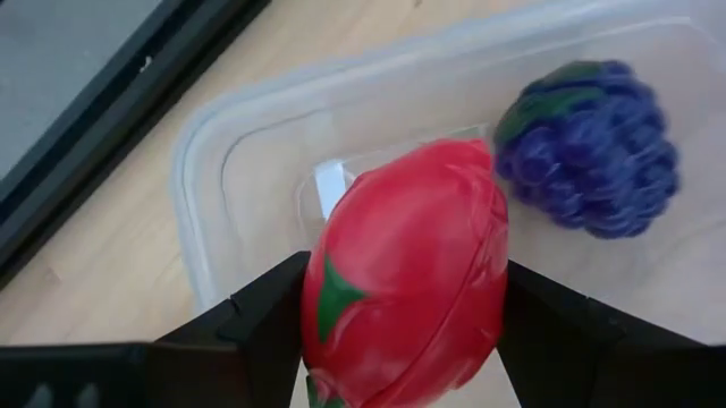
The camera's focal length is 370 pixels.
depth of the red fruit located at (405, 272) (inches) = 2.9
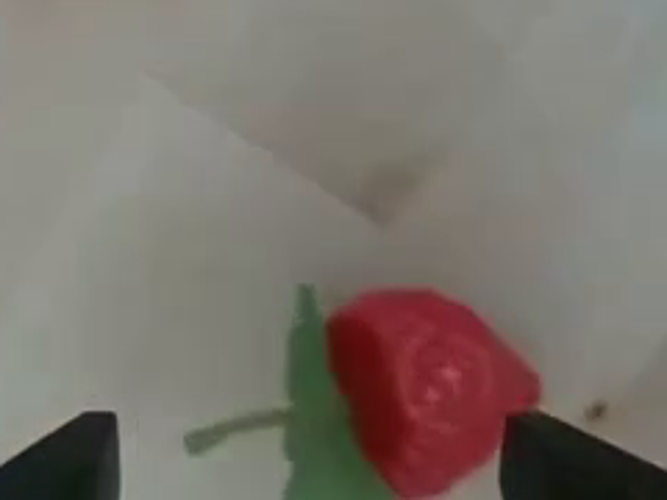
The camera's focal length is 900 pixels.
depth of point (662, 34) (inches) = 5.6
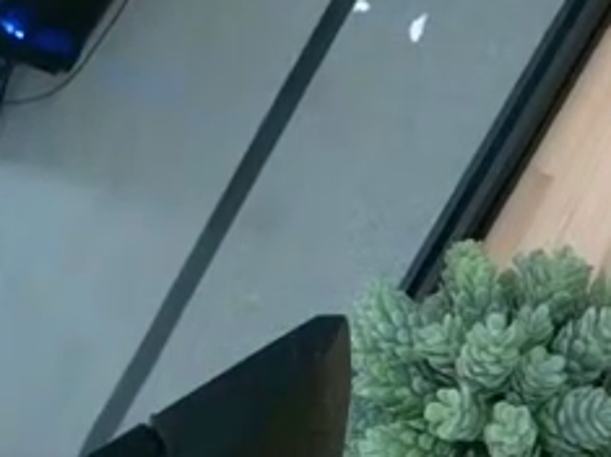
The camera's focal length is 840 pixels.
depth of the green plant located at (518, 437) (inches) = 10.2
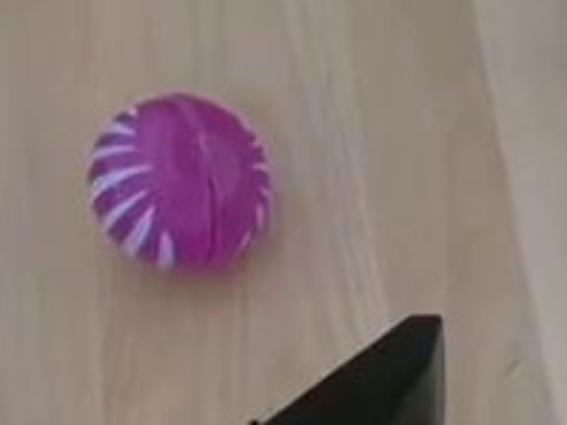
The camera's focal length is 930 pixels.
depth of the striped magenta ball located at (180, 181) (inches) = 11.5
